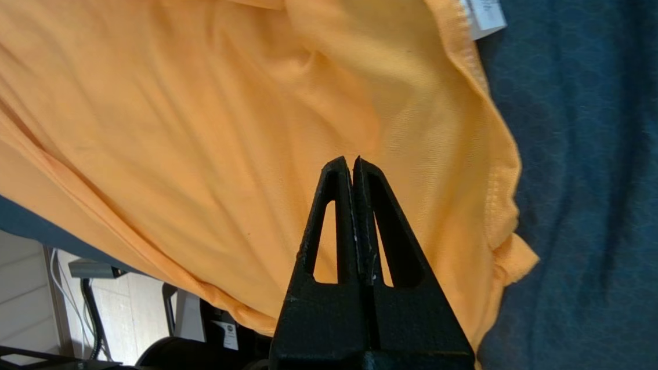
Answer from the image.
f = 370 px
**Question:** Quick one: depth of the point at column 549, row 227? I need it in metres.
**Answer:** around 0.170m

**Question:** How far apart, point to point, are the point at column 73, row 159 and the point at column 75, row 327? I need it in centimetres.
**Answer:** around 138.6cm

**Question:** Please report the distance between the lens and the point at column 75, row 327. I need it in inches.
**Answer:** around 52.3in

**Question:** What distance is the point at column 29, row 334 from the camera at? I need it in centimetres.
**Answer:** around 127.0cm

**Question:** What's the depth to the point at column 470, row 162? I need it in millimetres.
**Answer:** around 167mm

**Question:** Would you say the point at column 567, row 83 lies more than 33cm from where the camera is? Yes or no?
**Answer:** no

